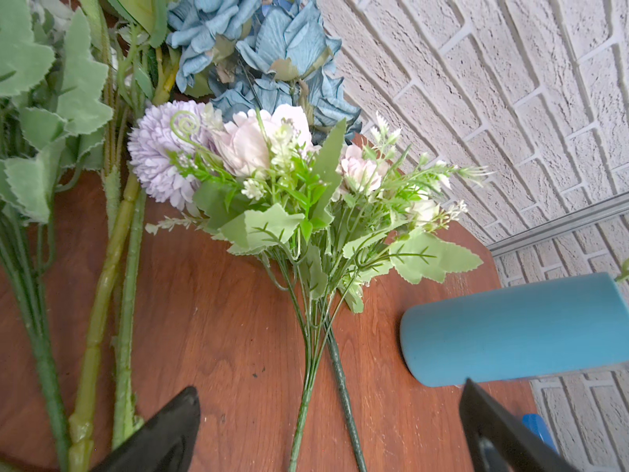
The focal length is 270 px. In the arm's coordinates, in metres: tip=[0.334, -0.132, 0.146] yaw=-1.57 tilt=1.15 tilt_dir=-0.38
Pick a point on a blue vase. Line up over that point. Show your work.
Blue vase: pixel (551, 327)
Going straight down, the gripper lands at: (200, 410)
Error right in the picture: about 0.247 m
Error up in the picture: about 0.061 m
Picture right, in the arm's axes = (cos(yaw), sin(yaw)) = (cos(-1.57), sin(-1.57)) = (0.001, -1.000)
Picture up, in the arm's axes = (-sin(yaw), cos(yaw)) = (1.000, 0.001)
Move = error right * picture right + error up * picture up = 0.247 * (0.001, -1.000) + 0.061 * (1.000, 0.001) = (0.061, -0.247) m
Target = tip + move = (0.334, -0.132) + (0.061, -0.247) = (0.395, -0.379) m
Distance to move = sqrt(0.061^2 + (-0.247)^2) = 0.254 m
Already lined up (within 0.02 m)? 0.254 >= 0.02, so no
